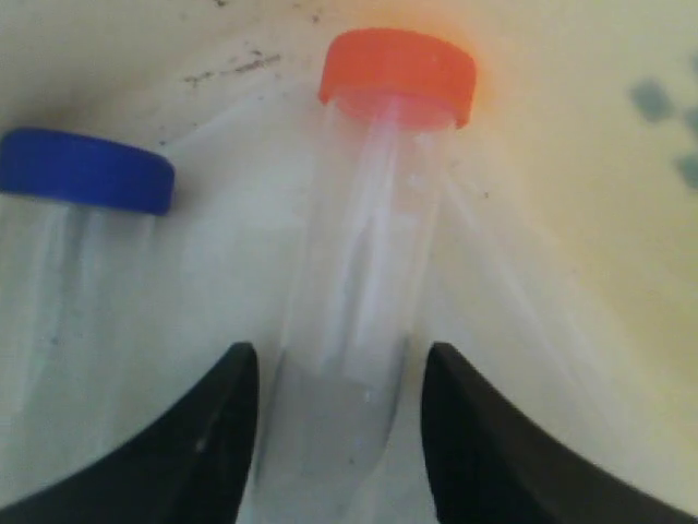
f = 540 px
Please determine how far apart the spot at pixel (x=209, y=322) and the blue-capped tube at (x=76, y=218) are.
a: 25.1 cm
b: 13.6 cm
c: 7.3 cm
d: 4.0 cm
d
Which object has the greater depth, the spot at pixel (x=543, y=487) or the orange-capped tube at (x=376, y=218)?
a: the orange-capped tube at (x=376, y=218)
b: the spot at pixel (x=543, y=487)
a
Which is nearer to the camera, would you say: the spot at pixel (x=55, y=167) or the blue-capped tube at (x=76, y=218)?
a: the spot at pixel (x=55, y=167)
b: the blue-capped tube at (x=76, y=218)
a
